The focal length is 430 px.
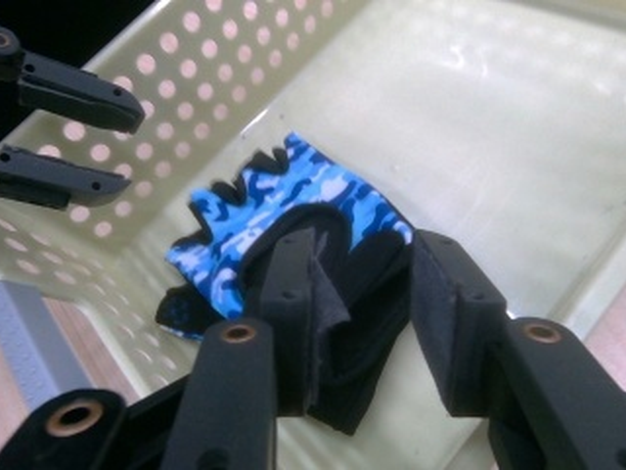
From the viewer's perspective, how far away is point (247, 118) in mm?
253

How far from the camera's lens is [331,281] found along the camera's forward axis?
0.539 feet

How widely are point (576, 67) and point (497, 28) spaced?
49mm

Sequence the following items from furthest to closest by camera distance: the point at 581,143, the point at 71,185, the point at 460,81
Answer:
the point at 460,81 → the point at 581,143 → the point at 71,185

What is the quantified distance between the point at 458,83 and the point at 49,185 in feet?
0.633

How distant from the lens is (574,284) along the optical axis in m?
0.163

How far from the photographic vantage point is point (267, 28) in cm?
23.2

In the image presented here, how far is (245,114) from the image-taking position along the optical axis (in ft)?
0.823

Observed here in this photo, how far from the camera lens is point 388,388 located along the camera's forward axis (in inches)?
6.62

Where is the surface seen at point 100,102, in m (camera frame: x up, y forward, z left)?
(0.049, 0.159, 0.079)

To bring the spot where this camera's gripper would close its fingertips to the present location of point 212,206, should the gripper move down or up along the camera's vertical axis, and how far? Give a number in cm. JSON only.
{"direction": "up", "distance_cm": 2.2}

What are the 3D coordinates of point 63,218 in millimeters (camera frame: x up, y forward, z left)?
(8, 212, 123)

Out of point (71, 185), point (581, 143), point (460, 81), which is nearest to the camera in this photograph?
point (71, 185)

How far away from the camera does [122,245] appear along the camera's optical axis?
240 mm

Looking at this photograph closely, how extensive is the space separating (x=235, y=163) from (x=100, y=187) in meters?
0.099

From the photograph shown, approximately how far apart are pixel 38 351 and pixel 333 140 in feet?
0.539

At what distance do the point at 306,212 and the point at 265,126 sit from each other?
8.7 centimetres

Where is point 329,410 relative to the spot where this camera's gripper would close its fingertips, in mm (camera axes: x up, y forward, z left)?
(-56, 45, 5)

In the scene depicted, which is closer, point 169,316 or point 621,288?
point 621,288

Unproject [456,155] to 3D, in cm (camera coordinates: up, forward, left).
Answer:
(3.8, 20.4, -7.0)

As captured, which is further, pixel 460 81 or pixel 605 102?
pixel 460 81

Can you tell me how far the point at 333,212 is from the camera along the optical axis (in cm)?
18.4

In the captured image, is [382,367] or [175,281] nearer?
[382,367]

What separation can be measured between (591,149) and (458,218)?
0.213 ft

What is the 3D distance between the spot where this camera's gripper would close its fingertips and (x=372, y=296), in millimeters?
46

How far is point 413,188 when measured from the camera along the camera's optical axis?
20.3cm

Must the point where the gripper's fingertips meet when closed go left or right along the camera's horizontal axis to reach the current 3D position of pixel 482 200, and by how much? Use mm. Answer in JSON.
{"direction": "right", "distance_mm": 65}
